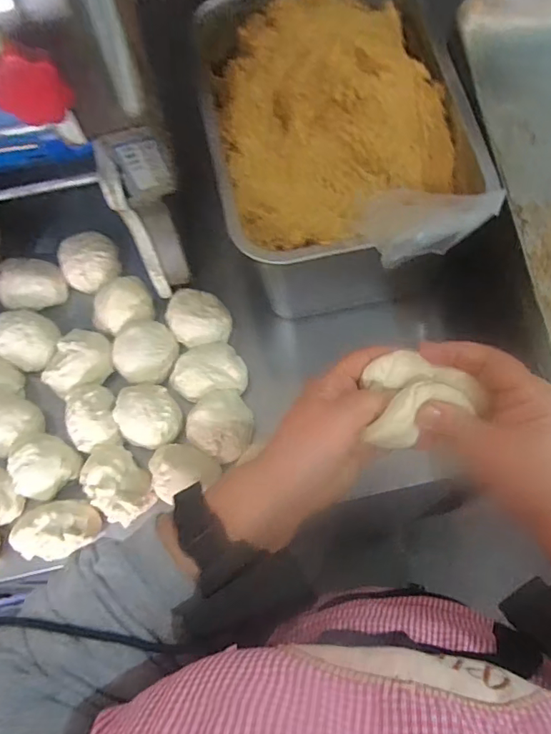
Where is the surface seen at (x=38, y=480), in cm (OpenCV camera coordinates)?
(-24.4, 12.5, 54.5)

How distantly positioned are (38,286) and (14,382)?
0.118 metres

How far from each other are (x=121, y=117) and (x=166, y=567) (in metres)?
0.330

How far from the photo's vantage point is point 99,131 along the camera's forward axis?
1.382 ft

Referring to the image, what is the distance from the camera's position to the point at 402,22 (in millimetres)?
633

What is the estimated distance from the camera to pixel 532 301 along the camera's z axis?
1.519 ft

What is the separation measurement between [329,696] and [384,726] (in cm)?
2.6

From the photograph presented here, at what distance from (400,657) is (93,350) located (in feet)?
1.575

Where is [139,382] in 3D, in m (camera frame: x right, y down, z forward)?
(-0.148, 0.024, 0.589)

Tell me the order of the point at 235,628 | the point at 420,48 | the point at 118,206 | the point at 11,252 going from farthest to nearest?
the point at 11,252 → the point at 420,48 → the point at 118,206 → the point at 235,628

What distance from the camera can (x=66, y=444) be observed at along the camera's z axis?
1.837 feet

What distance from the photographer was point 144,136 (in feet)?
1.426

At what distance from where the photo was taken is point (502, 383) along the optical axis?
0.290 meters

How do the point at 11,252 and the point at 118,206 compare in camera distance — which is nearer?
the point at 118,206

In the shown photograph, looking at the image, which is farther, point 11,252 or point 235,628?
point 11,252

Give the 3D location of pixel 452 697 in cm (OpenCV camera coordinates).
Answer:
(7.7, 14.5, 19.2)

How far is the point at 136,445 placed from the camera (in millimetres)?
555

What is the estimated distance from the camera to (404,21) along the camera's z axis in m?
0.638

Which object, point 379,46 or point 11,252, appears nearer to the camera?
point 379,46

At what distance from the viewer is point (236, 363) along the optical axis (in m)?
0.570

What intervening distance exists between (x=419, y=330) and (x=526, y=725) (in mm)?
484

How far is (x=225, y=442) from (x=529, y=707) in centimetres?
39.3

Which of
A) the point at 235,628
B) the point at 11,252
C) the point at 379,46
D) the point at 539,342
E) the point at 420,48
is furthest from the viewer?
the point at 11,252
